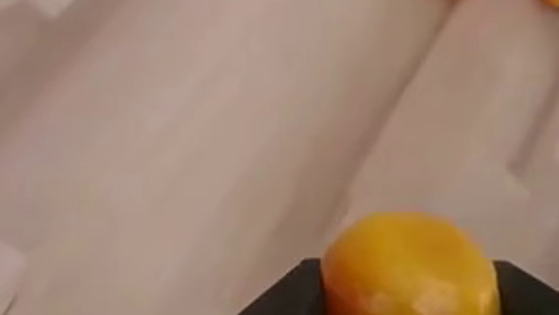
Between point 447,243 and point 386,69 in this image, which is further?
point 386,69

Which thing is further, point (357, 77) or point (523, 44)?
point (523, 44)

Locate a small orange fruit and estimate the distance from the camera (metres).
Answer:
[411, 306], 0.083 metres

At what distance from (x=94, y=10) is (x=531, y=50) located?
22.8cm

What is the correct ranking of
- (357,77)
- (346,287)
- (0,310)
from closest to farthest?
1. (346,287)
2. (0,310)
3. (357,77)

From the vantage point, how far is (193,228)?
259 millimetres

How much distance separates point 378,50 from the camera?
0.305 m

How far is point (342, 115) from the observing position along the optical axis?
0.292 metres

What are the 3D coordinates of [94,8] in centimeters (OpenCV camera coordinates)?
(-7.3, -6.0, 26.5)

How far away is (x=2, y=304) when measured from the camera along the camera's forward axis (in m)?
0.233

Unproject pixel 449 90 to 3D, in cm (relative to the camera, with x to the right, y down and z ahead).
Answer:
(8.8, -3.5, 31.5)

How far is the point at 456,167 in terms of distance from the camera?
30.7cm

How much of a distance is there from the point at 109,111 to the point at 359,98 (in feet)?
0.368

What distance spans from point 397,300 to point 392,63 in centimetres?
23.5

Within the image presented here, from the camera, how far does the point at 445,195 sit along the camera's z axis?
0.301m

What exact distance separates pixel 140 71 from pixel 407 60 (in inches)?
5.09

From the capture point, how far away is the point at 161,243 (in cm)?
25.4

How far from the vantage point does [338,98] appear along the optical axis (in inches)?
11.52
